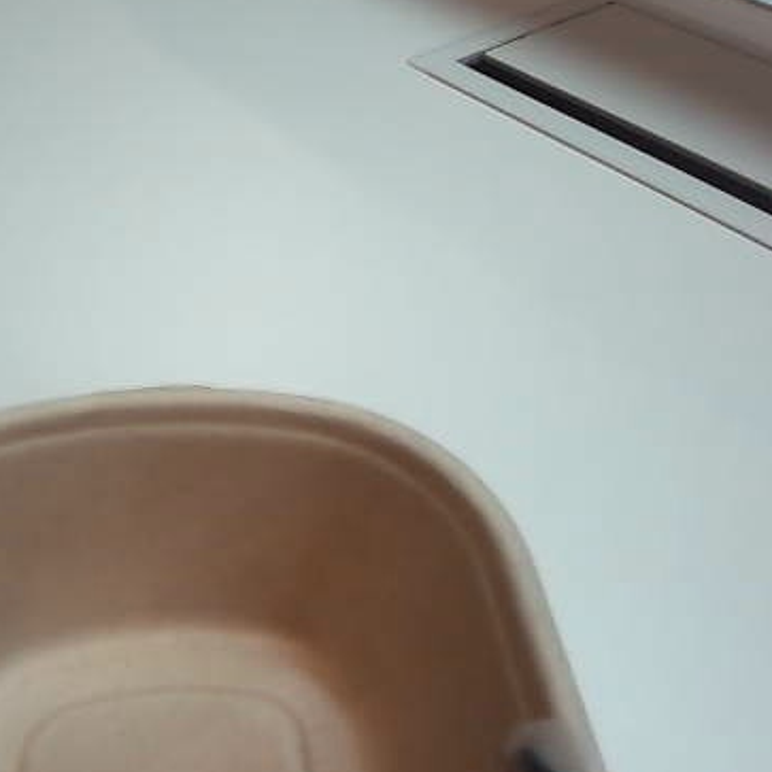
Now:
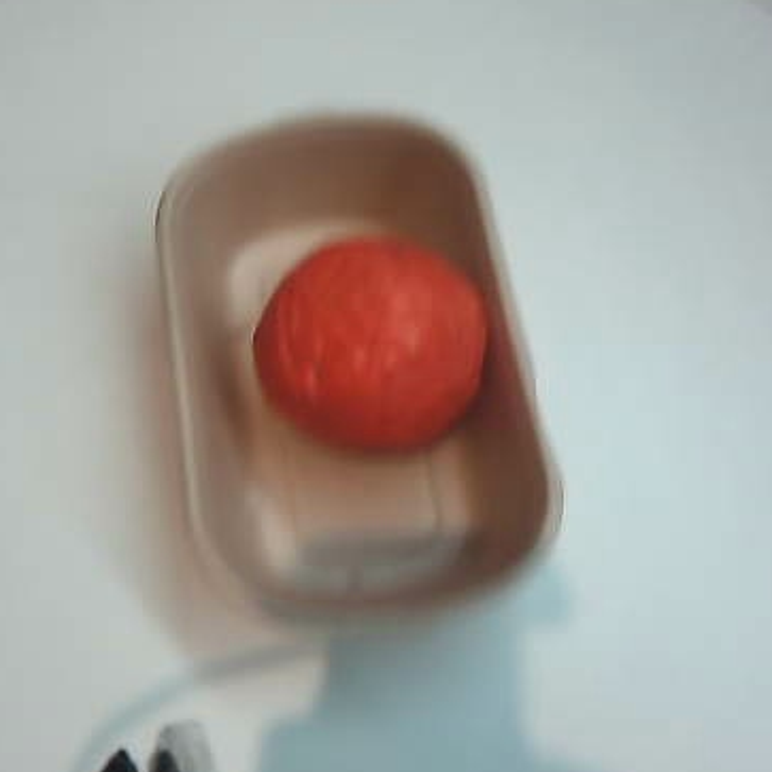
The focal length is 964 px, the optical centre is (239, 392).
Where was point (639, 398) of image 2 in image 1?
out of view
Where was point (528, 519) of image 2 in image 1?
out of view
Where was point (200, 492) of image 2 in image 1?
out of view
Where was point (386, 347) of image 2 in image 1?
out of view
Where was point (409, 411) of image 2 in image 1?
out of view
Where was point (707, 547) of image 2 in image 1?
out of view
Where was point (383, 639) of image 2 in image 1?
out of view
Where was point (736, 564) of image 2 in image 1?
out of view
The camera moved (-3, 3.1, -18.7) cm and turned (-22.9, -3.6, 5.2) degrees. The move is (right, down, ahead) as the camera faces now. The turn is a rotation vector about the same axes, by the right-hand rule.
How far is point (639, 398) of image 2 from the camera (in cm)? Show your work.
In image 1: out of view, so can't triangulate
Estimated depth ≈ 34.2 cm
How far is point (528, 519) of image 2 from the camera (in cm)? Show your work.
In image 1: out of view, so can't triangulate
Estimated depth ≈ 28.3 cm
